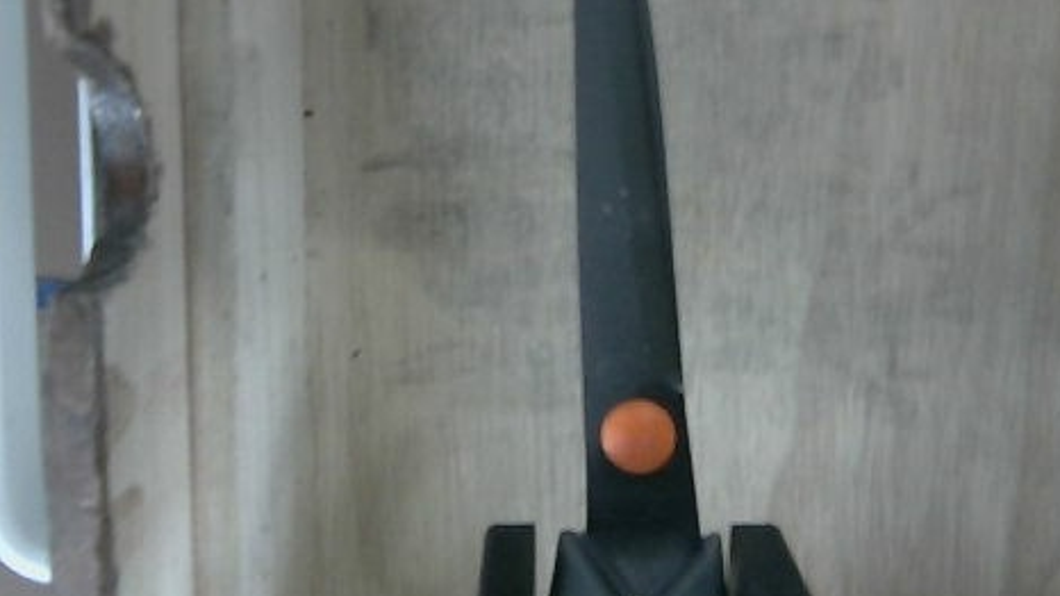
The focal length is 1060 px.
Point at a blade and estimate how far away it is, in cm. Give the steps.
Position in the image: (642, 517)
Edge pixels: (579, 199), (667, 196)
Span in the image = √((667 − 579)² + (199 − 196)²) = 88 px
True span ≈ 1.3 cm
Distance from the camera = focal length × true span ÷ span in the image = 1060 × 1.3 ÷ 88 = 15.7 cm
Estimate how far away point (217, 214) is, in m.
0.205
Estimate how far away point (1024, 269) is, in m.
0.223
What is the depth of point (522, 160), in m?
0.231
